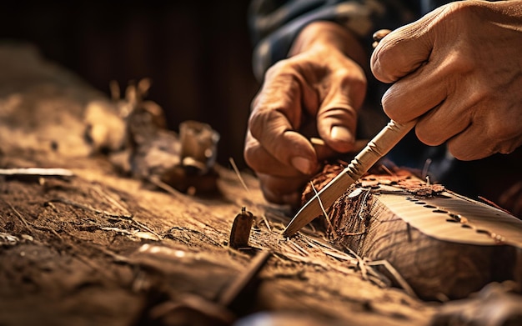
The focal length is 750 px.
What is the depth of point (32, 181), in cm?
69.3
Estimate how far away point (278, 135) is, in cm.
61.7
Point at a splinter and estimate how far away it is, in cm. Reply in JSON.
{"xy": [241, 229], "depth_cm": 51.1}
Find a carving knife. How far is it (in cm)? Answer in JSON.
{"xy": [349, 173], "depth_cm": 54.0}
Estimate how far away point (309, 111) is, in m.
0.682
